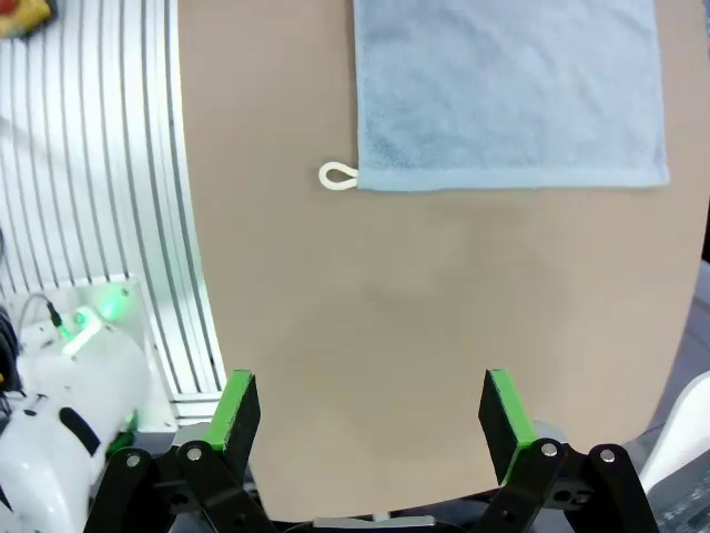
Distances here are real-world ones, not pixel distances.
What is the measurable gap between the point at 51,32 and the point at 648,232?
2.489 feet

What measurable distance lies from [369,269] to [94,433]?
13.17 inches

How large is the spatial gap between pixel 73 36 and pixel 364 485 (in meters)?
0.657

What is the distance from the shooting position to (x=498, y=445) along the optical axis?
110 millimetres

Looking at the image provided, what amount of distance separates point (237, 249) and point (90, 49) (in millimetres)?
330

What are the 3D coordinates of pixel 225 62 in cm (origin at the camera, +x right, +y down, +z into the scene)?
(-10.1, -16.3, 27.0)

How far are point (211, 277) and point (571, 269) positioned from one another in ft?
1.135

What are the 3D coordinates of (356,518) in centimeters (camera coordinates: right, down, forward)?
(0.1, 32.3, 46.3)

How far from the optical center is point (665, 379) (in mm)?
466

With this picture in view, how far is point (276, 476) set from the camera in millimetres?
417

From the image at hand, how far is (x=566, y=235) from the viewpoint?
1.169ft

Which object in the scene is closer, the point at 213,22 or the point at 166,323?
the point at 213,22

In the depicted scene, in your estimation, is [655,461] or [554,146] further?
[655,461]

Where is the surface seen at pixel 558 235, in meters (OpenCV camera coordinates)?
(0.197, -0.036, 0.356)

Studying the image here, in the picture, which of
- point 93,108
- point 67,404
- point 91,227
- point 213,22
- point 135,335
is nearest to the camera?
point 213,22

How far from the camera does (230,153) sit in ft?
0.967

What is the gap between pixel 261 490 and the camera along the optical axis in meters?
0.423

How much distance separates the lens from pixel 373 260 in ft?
1.116

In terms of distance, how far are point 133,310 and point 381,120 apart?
377 millimetres

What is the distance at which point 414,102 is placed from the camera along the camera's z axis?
29.9 cm

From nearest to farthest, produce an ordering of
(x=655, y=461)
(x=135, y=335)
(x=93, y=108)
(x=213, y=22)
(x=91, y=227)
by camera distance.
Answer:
1. (x=213, y=22)
2. (x=93, y=108)
3. (x=91, y=227)
4. (x=135, y=335)
5. (x=655, y=461)

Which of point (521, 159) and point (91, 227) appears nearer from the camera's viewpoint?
point (521, 159)

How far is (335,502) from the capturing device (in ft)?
1.462
